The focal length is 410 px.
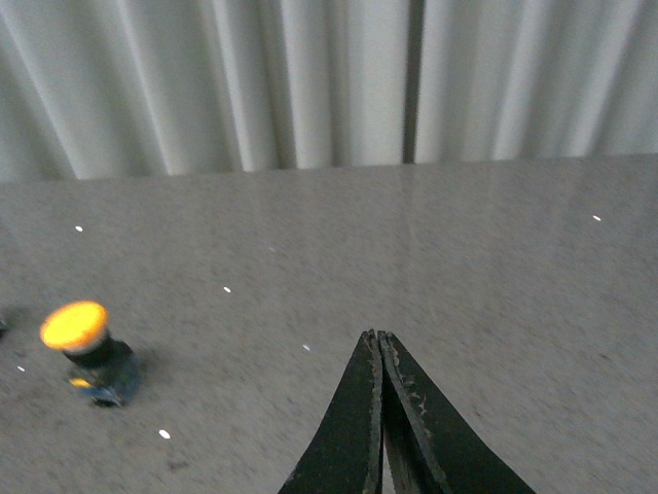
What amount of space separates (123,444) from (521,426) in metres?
0.275

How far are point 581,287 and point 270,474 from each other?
1.080 ft

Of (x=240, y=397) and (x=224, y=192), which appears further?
(x=224, y=192)

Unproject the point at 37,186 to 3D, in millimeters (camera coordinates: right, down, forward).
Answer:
(-440, -98, 612)

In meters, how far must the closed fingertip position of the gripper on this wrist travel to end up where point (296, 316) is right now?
0.279

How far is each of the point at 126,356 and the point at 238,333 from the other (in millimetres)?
91

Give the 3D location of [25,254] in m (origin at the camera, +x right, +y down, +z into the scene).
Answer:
(-0.353, 0.003, 0.470)

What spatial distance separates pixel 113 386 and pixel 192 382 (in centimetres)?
5.7

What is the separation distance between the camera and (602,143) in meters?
0.631

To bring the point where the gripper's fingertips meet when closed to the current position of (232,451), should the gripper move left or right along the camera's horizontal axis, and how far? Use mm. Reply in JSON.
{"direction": "left", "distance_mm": 73}

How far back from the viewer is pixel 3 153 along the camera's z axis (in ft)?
2.044

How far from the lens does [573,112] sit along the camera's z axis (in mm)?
601

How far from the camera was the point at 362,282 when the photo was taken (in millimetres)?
410

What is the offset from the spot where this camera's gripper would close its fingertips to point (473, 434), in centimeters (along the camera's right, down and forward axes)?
(1.5, 0.7, -3.5)

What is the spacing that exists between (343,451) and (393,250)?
1.303 ft

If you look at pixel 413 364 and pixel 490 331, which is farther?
pixel 490 331

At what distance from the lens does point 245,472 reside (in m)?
0.262

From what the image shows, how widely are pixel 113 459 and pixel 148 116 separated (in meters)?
0.498

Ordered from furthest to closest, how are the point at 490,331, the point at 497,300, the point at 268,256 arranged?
the point at 268,256
the point at 497,300
the point at 490,331

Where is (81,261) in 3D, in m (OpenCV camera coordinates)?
(-0.277, 0.011, 0.455)

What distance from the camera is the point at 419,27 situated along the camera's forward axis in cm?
53.7

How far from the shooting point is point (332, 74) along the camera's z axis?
575mm

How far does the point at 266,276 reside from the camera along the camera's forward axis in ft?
1.388

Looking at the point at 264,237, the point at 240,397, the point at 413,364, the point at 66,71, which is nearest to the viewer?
the point at 413,364

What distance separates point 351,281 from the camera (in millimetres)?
413

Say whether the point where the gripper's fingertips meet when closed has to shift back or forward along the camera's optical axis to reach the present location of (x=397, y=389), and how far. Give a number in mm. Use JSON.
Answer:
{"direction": "back", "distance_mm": 25}

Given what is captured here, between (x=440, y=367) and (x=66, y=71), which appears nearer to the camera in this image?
(x=440, y=367)
